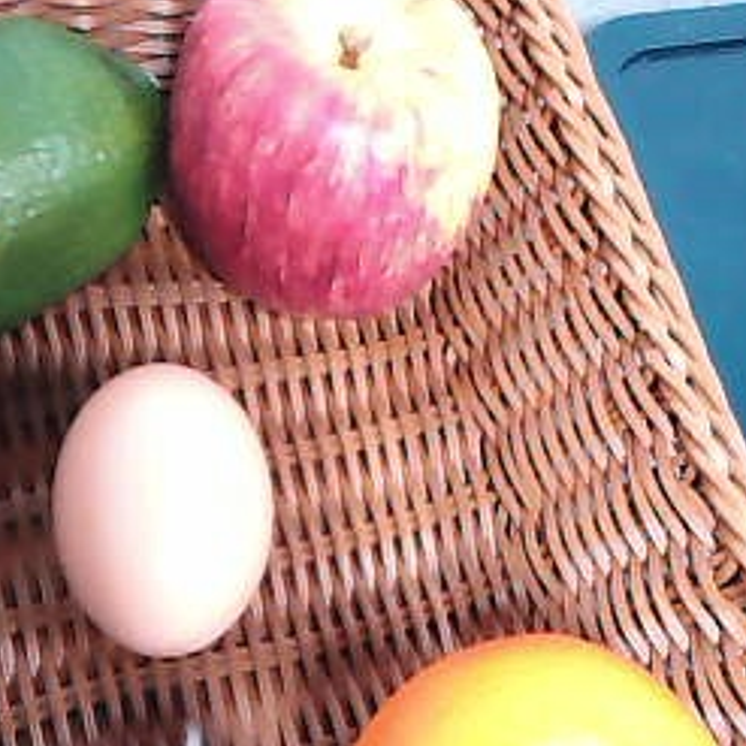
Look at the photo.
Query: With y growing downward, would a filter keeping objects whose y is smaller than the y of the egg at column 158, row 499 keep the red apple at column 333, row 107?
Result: yes
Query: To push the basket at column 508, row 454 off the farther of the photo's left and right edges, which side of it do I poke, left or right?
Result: right
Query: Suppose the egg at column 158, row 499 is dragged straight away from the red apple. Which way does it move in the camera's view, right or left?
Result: left
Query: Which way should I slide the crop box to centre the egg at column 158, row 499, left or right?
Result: left
